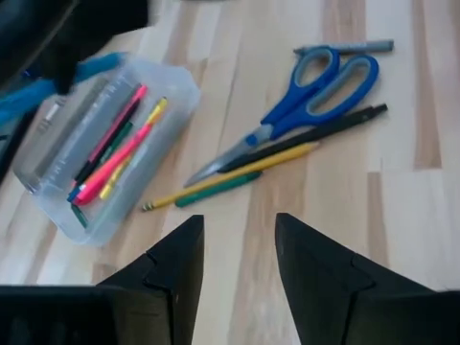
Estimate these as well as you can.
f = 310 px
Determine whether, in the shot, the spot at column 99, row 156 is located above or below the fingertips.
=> Above.
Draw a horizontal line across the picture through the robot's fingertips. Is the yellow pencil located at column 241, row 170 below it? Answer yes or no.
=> No.
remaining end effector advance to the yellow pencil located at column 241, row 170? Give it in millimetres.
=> About 163 mm.
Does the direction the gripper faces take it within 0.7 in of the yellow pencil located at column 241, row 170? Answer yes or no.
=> No.
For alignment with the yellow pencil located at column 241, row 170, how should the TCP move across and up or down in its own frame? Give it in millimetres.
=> 14 mm right and 34 mm down.
